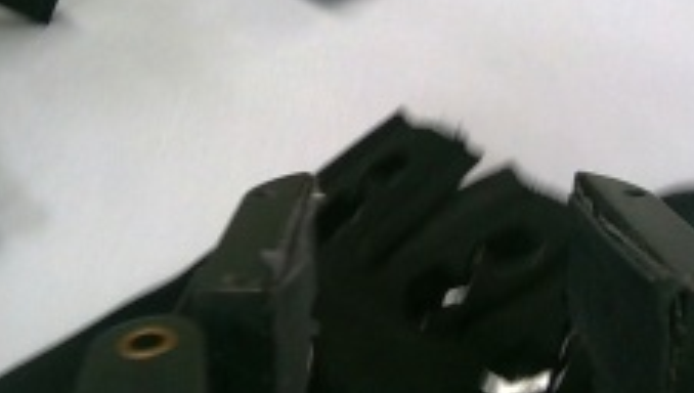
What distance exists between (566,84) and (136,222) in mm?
128

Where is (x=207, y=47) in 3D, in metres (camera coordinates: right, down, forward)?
(-0.046, -0.049, 0.224)

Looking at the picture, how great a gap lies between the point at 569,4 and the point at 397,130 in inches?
2.81

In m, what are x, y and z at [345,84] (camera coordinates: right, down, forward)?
(0.000, -0.034, 0.204)

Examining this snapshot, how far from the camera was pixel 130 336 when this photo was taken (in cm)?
7.1

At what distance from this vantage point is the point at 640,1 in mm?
201

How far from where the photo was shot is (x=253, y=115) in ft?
0.670

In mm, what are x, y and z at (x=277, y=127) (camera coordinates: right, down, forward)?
(-20, -21, 200)

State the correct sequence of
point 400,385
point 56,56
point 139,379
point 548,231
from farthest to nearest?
point 56,56, point 548,231, point 400,385, point 139,379

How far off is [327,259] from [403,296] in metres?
0.022

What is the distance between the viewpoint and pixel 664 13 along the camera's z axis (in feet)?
0.644

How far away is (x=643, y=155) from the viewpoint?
0.171 meters

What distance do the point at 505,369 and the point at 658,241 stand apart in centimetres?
6.5

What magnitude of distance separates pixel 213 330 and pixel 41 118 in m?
0.173

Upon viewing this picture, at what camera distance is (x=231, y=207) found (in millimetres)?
187

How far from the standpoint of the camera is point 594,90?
7.30 inches

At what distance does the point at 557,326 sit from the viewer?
140mm

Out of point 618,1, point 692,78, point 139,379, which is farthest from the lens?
point 618,1

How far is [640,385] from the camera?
76 millimetres

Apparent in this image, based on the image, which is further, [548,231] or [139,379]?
[548,231]

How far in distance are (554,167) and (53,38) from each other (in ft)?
0.582

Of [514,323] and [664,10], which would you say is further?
[664,10]

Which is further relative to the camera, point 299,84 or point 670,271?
point 299,84
